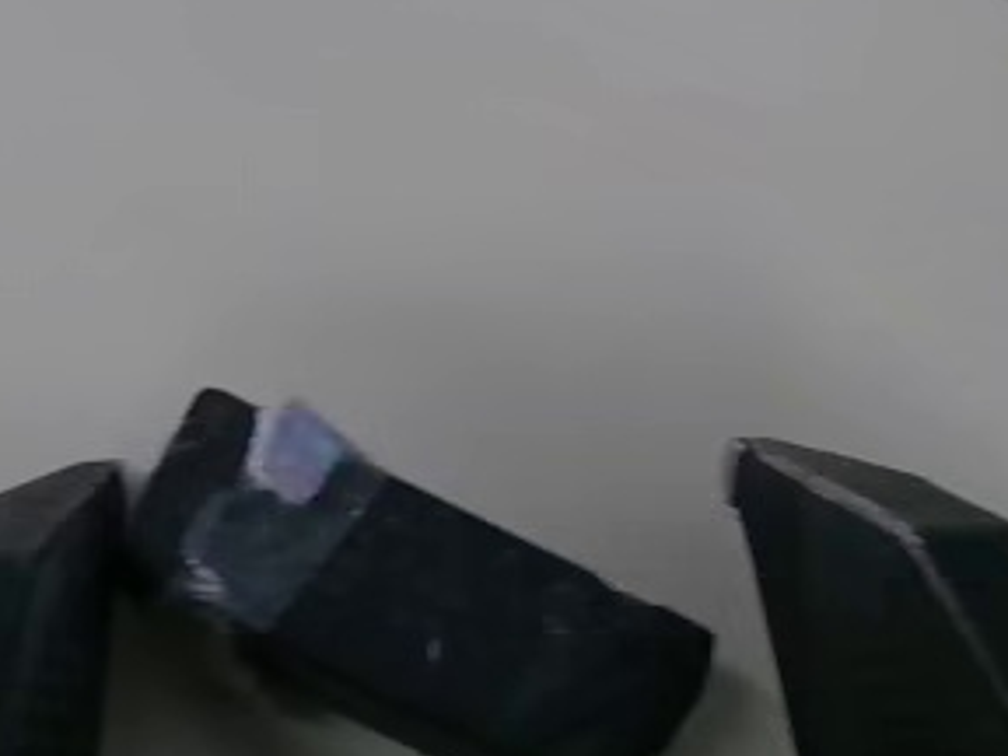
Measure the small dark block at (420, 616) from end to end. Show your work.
Actual size ≈ 3.8 cm
Opposite edges: (156, 470), (664, 752)
Size in the image = sqrt((664 - 156)^2 + (752 - 470)^2) = 581 px
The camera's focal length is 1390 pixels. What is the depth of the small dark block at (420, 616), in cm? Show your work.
Distance from the camera = focal length * actual size / size in the image = 1390 * 3.8 / 581 = 9.1 cm
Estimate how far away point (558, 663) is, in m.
0.090
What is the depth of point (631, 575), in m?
0.101
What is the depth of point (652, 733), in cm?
9.0
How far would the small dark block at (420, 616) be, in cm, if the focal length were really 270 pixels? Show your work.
Distance from the camera = focal length * actual size / size in the image = 270 * 3.8 / 581 = 1.8 cm
